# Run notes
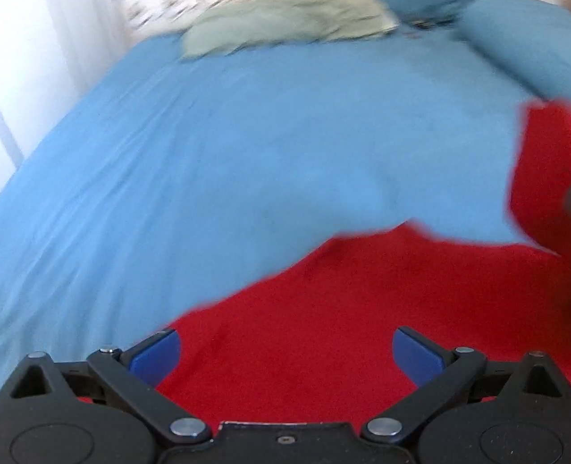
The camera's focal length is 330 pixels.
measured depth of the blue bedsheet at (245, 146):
47.9 cm
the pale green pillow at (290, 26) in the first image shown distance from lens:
84.3 cm
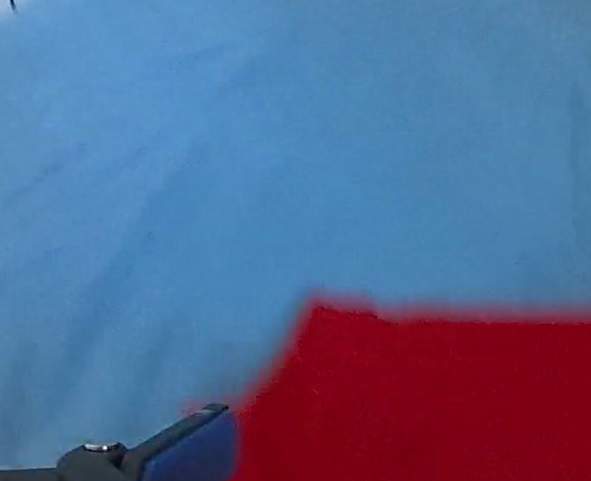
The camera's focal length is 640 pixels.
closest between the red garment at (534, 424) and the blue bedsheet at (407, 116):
the red garment
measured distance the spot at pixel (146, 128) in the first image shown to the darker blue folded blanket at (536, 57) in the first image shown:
84.6 cm
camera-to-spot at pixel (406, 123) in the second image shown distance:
40.7 cm
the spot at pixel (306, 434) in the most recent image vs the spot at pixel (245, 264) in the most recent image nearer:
the spot at pixel (306, 434) in the most recent image
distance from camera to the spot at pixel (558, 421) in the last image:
22.5 cm
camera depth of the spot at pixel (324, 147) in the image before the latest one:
45.7 cm
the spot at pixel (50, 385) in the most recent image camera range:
26.5 cm
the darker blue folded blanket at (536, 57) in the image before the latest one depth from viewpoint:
51.1 cm
